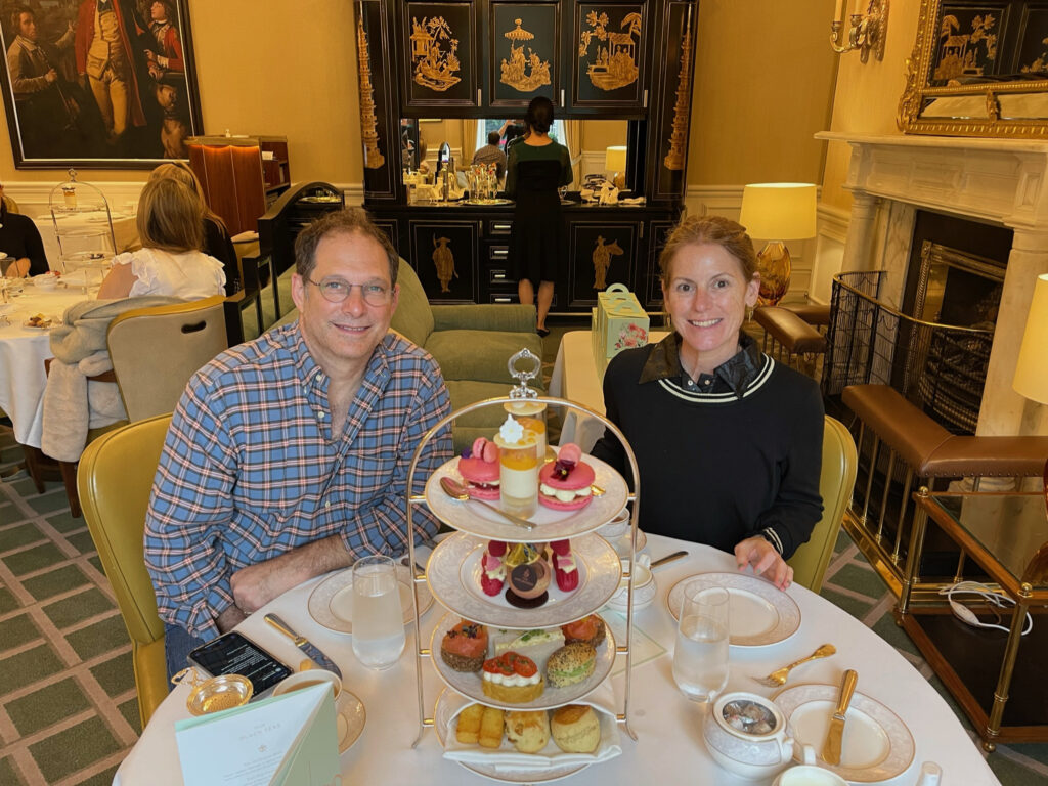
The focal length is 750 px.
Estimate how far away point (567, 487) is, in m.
0.873
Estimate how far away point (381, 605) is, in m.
1.092
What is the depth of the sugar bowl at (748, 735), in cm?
93.6
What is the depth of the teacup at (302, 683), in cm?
97.7
